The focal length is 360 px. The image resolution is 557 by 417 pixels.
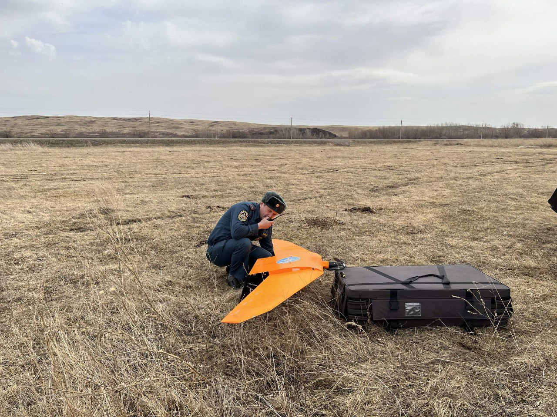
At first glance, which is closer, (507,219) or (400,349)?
(400,349)

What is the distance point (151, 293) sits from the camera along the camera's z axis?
4.02 metres

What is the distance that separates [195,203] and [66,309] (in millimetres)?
5543

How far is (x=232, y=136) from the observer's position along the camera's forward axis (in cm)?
4050

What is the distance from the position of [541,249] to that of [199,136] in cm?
3910

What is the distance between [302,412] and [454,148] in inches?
1211

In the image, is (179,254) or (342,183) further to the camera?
(342,183)

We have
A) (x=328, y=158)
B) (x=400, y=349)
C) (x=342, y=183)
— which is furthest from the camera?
(x=328, y=158)

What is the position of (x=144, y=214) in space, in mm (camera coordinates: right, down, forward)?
(-3005, 141, 7949)

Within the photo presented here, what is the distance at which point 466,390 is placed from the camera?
2.56m

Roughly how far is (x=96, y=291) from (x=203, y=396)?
1916mm

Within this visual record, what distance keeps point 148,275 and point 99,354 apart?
1892 mm

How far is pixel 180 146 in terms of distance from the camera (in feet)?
98.9

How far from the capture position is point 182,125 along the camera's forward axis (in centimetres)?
7825

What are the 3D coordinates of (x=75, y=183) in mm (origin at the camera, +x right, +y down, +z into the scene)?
(-6729, -831, 11797)

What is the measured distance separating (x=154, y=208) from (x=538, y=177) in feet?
42.6

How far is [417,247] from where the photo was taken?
576 centimetres

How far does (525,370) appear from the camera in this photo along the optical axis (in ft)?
9.04

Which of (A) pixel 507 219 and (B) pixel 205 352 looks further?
(A) pixel 507 219

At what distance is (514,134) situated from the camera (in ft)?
178

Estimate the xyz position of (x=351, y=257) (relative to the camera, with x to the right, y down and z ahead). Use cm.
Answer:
(110, 74, 535)

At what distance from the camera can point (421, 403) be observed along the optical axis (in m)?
2.45

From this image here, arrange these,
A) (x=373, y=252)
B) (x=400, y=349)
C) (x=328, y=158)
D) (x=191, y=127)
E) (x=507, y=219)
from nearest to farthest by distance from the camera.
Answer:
(x=400, y=349)
(x=373, y=252)
(x=507, y=219)
(x=328, y=158)
(x=191, y=127)
